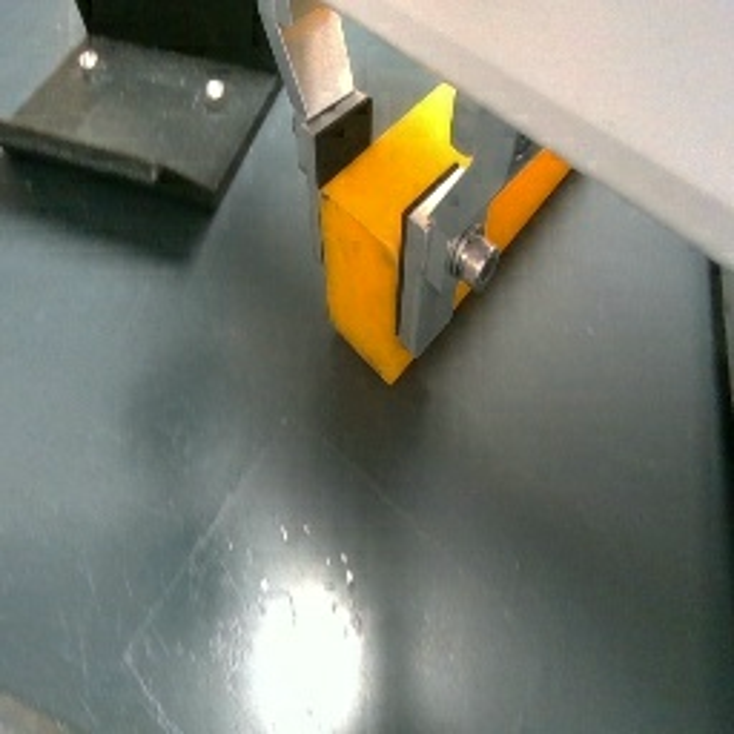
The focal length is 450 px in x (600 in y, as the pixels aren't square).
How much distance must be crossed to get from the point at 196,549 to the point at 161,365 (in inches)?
2.23

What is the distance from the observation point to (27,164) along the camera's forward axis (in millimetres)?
218

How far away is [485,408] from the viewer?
0.516 feet

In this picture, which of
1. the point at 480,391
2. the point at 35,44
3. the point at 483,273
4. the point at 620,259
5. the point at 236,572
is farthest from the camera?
the point at 35,44

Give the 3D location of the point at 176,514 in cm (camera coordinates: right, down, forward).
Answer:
(-5.9, 3.6, 14.4)

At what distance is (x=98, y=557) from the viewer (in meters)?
0.14

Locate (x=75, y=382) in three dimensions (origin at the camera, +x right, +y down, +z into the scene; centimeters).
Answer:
(-10.6, 0.4, 16.6)

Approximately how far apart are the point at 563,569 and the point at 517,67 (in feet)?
0.36

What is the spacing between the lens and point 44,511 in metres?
0.14

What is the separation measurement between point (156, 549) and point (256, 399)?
48 mm

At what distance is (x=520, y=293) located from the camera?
17.8cm

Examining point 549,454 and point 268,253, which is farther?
point 268,253

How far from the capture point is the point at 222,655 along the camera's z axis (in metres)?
0.13

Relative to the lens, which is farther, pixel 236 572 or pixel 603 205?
pixel 603 205

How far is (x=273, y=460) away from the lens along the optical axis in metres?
0.15

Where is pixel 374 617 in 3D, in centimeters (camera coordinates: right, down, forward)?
(0.4, 5.5, 13.0)

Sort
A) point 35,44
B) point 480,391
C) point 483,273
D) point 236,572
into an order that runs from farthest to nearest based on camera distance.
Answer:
point 35,44 > point 480,391 > point 236,572 > point 483,273

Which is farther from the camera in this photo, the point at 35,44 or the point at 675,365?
the point at 35,44

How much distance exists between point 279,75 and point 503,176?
0.572 ft

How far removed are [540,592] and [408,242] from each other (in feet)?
0.28

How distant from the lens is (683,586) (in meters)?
0.13

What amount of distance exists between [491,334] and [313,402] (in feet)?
0.23

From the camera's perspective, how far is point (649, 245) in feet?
0.61
